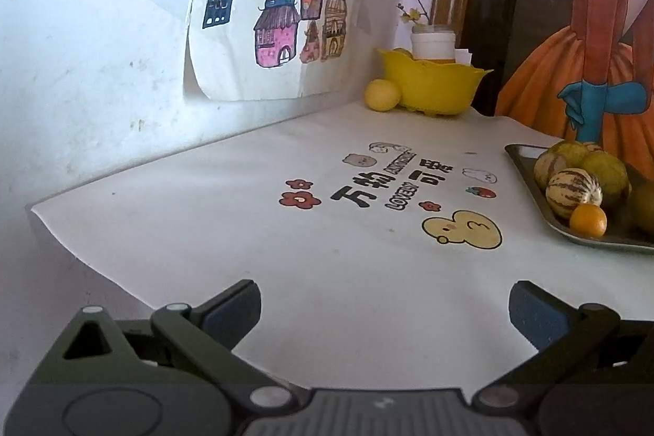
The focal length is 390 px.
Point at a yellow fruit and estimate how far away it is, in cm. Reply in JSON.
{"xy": [382, 94], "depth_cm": 63.8}
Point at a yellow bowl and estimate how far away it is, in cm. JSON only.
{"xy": [434, 85], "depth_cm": 64.3}
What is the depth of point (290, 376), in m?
0.14
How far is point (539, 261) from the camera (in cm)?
25.9
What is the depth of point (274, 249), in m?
0.22
